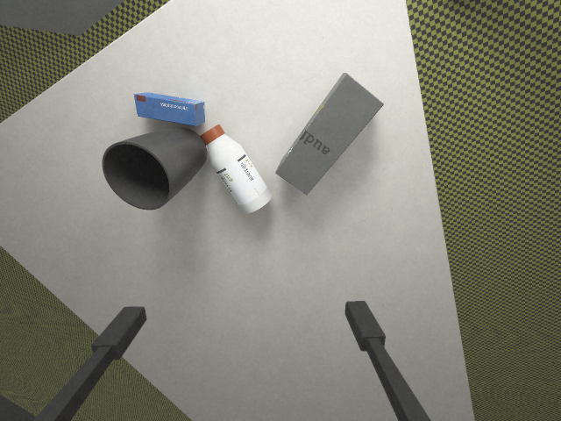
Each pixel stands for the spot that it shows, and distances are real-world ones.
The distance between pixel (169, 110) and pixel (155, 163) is 76 millimetres.
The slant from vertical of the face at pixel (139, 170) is 3°.
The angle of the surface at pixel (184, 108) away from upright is 89°.
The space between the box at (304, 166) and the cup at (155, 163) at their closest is 102 millimetres.
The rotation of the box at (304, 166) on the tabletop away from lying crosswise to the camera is 56°.
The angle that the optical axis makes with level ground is 59°.
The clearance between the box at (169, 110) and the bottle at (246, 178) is 12 millimetres.
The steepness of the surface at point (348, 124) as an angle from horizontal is 0°.
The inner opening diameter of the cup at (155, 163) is 73 millimetres.
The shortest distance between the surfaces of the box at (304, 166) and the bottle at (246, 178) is 33 millimetres.
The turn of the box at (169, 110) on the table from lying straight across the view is 7°.
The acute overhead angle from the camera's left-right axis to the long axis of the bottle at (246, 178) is 60°.
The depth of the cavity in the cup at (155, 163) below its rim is 103 millimetres.
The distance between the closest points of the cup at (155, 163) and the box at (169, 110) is 8 millimetres.
